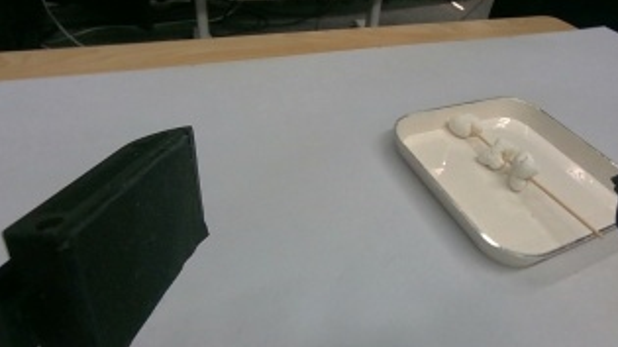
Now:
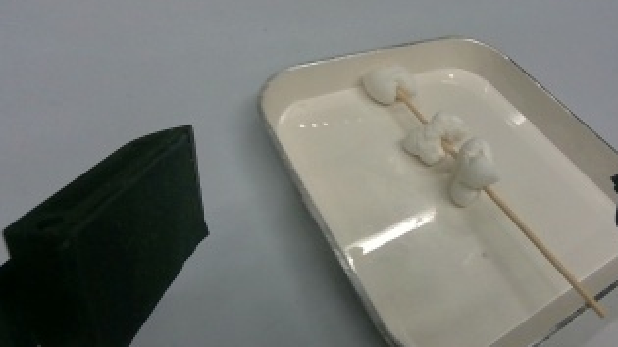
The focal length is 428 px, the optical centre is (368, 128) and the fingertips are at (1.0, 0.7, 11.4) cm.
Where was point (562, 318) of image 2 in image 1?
[579, 240]
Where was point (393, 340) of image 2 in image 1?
[490, 245]
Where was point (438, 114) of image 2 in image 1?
[498, 140]
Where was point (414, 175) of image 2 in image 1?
[486, 175]
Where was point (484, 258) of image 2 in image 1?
[532, 218]
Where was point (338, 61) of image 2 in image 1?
[434, 111]
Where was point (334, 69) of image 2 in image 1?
[432, 116]
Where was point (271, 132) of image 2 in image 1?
[405, 149]
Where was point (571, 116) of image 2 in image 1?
[586, 145]
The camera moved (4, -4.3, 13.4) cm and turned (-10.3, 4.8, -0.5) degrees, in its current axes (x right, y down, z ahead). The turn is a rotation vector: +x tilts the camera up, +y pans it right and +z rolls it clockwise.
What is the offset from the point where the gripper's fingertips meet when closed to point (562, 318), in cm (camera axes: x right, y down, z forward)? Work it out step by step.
Match in image 1: (579, 240)
Lens distortion: small
Without the rotation = (579, 240) rotated by (10.3, -4.8, 0.5) degrees = (530, 160)
Parallax in y = 160 - 318 = -158 px
Pixels from centre = 160 - 128 = 32 px
Depth = (focal length * move down - pixels from centre * move ahead) / parallax = (428 * (-4.3) - 32 * 13.4) / (-158) = (-1840.4 - 428.8) / (-158) = -2269.2 / (-158) = 14.4 cm
Right of the camera = (x - centre x) * depth / focal length = (562 - 368) * 14.4 / 428 = 6.5 cm
Down from the camera = (y - centre y) * depth / focal length = (318 - 128) * 14.4 / 428 = 6.4 cm
From the fingertips = (right, down, depth) - fingertips = (6.5, 6.4, 14.4) - (1.0, 0.7, 11.4) = (5.5, 5.7, 3.0) cm
Would the fingertips close on that exact spot? no
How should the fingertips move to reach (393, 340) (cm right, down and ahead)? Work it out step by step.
Match in image 1: (490, 245)
Lens distortion: small
Without the rotation = (490, 245) rotated by (10.3, -4.8, 0.5) degrees = (448, 165)
Parallax in y = 165 - 340 = -175 px
Pixels from centre = 165 - 128 = 37 px
Depth = (focal length * move down - pixels from centre * move ahead) / parallax = (428 * (-4.3) - 37 * 13.4) / (-175) = (-1840.4 - 495.8) / (-175) = -2336.2 / (-175) = 13.3 cm
Right of the camera = (x - centre x) * depth / focal length = (393 - 368) * 13.3 / 428 = 0.8 cm
Down from the camera = (y - centre y) * depth / focal length = (340 - 128) * 13.3 / 428 = 6.6 cm
From the fingertips = (right, down, depth) - fingertips = (0.8, 6.6, 13.3) - (1.0, 0.7, 11.4) = (-0.2, 5.9, 1.9) cm
Would the fingertips close on that exact spot? no
